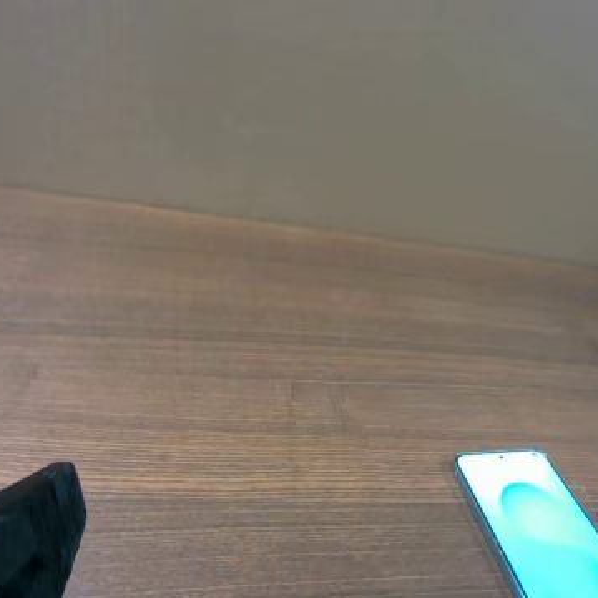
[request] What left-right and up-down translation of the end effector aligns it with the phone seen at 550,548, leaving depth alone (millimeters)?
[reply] 113 millimetres to the right, then 183 millimetres down
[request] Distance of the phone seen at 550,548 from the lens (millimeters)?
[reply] ~298 millimetres
